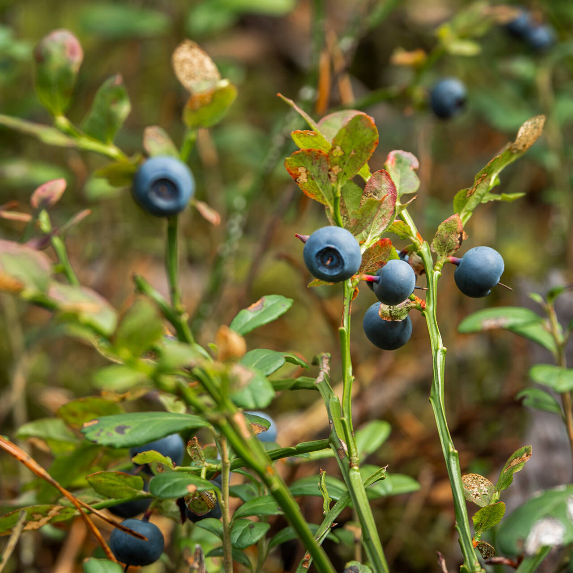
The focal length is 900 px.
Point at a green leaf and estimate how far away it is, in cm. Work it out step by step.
Pixel: (138, 428)
Edges: (82, 433), (207, 422)
Span in the image = sqrt((207 - 82)^2 + (433 - 422)^2) = 125 px
Physical span: about 1.6 cm
Depth = focal length * physical span / span in the image = 900 * 1.6 / 125 = 11.5 cm
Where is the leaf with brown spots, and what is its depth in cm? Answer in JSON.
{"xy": [311, 174], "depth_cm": 11.8}
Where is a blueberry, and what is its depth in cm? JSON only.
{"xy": [163, 186], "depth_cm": 13.6}
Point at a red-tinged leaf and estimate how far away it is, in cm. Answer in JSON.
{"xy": [352, 147], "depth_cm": 11.6}
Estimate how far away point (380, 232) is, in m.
0.12
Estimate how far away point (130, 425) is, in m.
0.12
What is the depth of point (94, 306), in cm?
9.8
